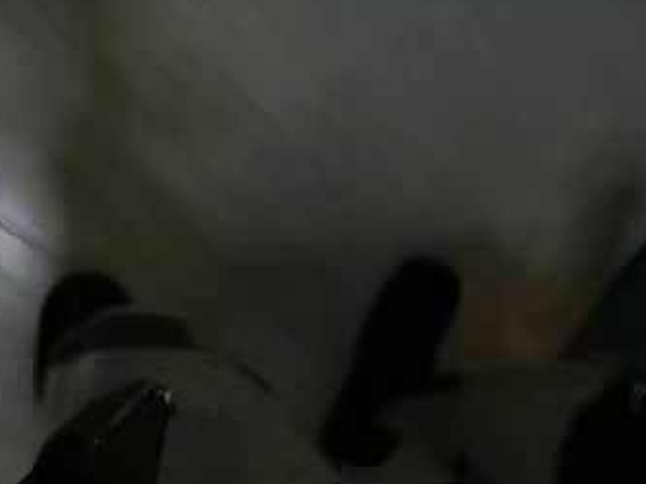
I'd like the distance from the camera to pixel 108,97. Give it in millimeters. 582 mm.
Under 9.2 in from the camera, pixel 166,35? No.
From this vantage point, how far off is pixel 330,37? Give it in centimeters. 61.7 cm.
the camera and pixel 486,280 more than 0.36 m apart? Yes.
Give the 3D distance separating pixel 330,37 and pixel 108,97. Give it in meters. 0.171 m.
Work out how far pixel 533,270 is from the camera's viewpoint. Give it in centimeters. 69.4 cm.
